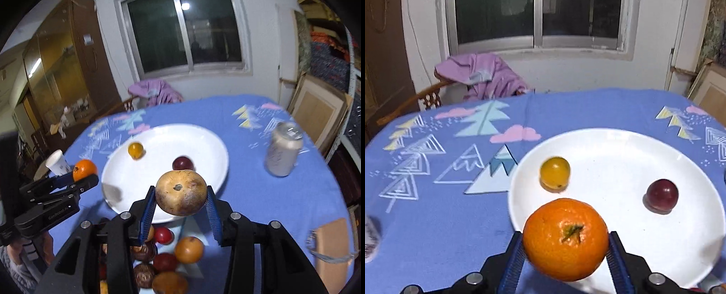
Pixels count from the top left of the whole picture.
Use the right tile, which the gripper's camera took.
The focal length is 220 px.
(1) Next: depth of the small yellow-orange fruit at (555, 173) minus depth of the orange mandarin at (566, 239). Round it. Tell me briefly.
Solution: 6 inches behind.
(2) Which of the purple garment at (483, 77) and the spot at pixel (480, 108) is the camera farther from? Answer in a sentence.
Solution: The more distant is the purple garment at (483, 77).
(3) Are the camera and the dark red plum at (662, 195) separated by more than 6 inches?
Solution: Yes
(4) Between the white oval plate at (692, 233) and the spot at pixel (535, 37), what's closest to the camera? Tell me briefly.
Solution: the white oval plate at (692, 233)
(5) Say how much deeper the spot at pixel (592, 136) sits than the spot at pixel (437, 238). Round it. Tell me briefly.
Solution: Something like 4 inches.
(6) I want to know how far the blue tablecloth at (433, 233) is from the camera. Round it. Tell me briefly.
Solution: Roughly 9 inches from the viewpoint.
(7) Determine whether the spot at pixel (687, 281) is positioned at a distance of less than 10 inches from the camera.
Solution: Yes
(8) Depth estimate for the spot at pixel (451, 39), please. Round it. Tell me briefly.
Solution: 47 inches or so.
